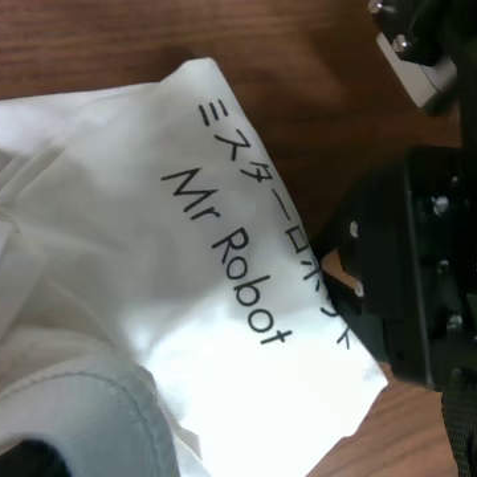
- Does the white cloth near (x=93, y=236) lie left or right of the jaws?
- left
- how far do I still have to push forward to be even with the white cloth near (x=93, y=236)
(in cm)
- 7.9cm
